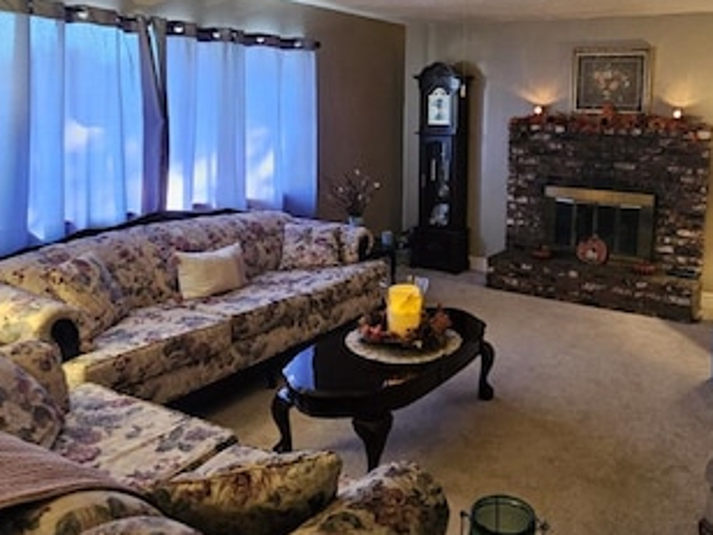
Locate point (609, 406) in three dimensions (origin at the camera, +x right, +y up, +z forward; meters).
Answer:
(1.40, -0.77, 3.92)

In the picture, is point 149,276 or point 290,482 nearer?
point 290,482

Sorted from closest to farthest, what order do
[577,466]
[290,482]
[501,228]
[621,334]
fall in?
[290,482] → [577,466] → [621,334] → [501,228]

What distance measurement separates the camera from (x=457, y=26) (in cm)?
712

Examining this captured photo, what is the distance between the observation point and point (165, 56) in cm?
496

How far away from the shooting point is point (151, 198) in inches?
197

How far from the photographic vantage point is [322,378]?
3.15m

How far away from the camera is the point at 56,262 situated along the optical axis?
3.87 metres

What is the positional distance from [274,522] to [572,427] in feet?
7.99

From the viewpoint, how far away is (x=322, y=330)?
467 centimetres

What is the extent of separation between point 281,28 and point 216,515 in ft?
16.1

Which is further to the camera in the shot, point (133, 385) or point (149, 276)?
point (149, 276)

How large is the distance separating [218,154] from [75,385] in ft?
8.41

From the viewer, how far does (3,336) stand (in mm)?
3440

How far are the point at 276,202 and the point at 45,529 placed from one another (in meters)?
4.69

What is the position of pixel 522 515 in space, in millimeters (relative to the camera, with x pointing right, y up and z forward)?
(330, -493, 1426)

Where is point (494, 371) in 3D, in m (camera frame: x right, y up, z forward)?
(0.86, -0.65, 4.48)

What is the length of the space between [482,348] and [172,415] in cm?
171

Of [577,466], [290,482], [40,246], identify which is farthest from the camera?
[40,246]

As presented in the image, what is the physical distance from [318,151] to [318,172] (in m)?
0.18

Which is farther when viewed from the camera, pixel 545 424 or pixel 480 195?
pixel 480 195

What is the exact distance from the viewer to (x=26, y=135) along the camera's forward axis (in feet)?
13.9

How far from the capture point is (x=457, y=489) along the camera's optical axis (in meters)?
3.09
